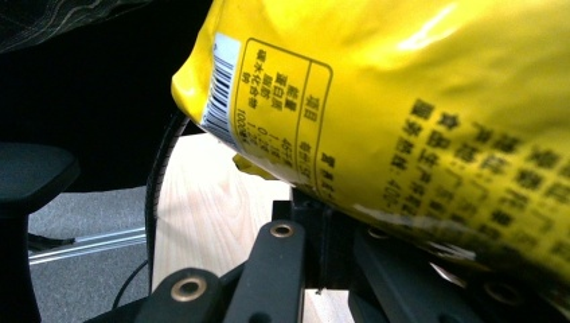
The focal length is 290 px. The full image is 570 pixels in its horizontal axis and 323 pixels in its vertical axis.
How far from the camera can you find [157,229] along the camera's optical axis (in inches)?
10.40

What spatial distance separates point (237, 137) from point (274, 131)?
15 millimetres

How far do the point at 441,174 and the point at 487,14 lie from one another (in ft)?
0.091

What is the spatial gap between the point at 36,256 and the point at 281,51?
1.366 metres

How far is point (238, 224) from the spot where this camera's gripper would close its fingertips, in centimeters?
17.2

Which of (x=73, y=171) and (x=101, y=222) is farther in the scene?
(x=101, y=222)

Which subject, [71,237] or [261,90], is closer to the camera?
[261,90]

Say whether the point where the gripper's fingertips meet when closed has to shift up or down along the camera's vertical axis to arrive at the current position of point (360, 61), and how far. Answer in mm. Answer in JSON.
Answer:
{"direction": "up", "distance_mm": 29}

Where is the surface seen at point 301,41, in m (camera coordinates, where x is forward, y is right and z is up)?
(0.066, 0.004, 0.028)

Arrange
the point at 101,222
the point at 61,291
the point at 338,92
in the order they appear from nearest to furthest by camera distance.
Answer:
the point at 338,92, the point at 61,291, the point at 101,222

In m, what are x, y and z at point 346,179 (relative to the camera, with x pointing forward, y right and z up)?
(0.072, 0.015, -0.004)

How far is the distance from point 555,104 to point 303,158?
0.049m

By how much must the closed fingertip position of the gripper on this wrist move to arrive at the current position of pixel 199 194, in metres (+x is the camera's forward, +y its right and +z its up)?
(0.196, -0.098, -0.025)

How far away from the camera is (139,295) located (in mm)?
921

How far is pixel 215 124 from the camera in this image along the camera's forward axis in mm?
87

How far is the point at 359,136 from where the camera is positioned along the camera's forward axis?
64mm

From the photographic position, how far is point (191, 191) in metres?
0.311

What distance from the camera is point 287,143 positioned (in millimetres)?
76

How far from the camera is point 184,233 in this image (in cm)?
25.9

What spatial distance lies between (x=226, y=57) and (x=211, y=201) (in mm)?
238

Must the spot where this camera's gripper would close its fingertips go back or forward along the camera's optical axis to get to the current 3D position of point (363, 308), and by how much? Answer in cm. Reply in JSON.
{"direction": "back", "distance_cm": 3.9}

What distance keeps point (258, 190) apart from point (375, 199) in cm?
24.7

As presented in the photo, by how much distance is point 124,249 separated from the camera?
41.93 inches

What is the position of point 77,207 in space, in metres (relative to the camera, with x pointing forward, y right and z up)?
(1.256, -0.896, -0.196)

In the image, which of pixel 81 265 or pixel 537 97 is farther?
pixel 81 265

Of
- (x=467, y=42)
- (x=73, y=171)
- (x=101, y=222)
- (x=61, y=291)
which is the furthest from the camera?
(x=101, y=222)

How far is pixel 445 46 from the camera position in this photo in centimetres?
4.2
